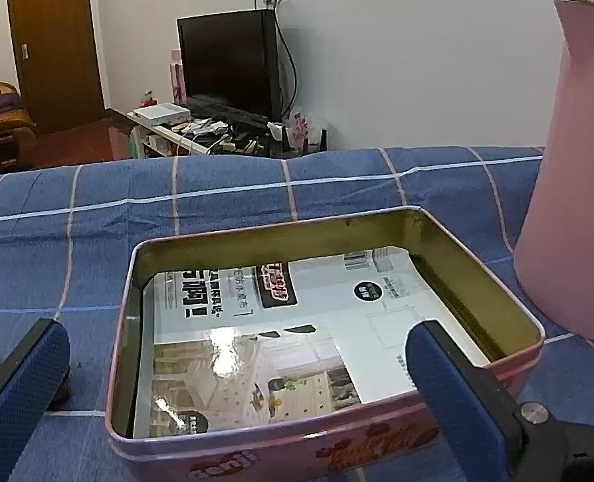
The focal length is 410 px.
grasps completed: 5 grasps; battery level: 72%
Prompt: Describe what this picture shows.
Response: An open metal tin with a printed sheet inside sits on a blue checked cloth between two gripper fingers, with a pink object to the right and a television and a wooden door in the background.

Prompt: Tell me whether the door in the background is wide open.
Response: No, the door in the background looks closed.

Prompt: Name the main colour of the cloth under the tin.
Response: Blue

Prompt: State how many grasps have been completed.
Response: 5 grasps have been completed.

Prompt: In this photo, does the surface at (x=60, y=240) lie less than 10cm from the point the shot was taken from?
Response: No

